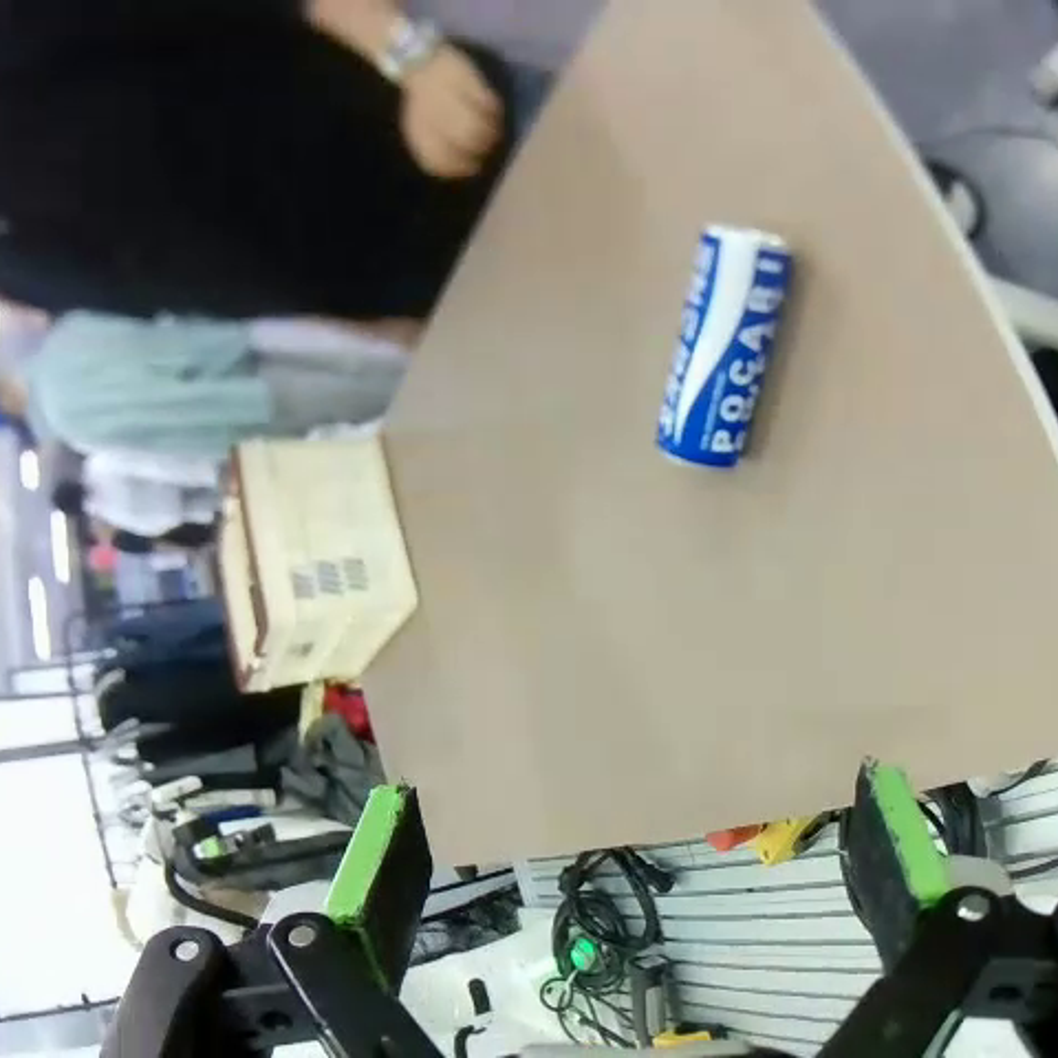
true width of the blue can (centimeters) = 5.3
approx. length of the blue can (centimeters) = 14.0
